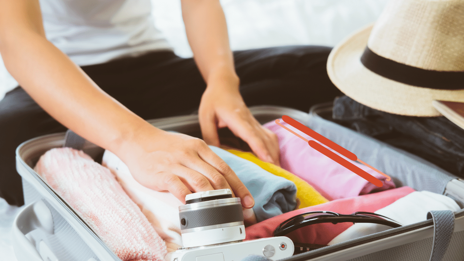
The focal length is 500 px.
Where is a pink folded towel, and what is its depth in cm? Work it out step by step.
Pixel: (322, 168)
Opposite edges: (264, 126), (392, 188)
Size in pixels = √((392 - 264)² + (188 - 126)²) = 142 px
Real size ≈ 20.1 cm
Distance from the camera = focal length × real size / size in pixels = 500 × 20.1 / 142 = 70.8 cm
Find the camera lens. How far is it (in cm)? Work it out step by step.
Pixel: (211, 219)
Opposite edges: (180, 224), (243, 212)
Size in pixels = √((243 - 180)² + (224 - 212)²) = 64 px
Real size ≈ 6.4 cm
Distance from the camera = focal length × real size / size in pixels = 500 × 6.4 / 64 = 50.0 cm
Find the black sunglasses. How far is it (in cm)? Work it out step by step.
Pixel: (332, 219)
Opposite edges: (280, 223), (400, 224)
Size in pixels = √((400 - 280)² + (224 - 223)²) = 120 px
Real size ≈ 13.1 cm
Distance from the camera = focal length × real size / size in pixels = 500 × 13.1 / 120 = 54.6 cm
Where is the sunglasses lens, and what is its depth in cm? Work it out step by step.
Pixel: (304, 217)
Opposite edges: (282, 224), (333, 214)
Size in pixels = √((333 - 282)² + (224 - 214)²) = 52 px
Real size ≈ 5.7 cm
Distance from the camera = focal length × real size / size in pixels = 500 × 5.7 / 52 = 54.8 cm
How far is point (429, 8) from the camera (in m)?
0.699
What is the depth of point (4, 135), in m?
0.777
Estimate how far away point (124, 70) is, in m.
0.881
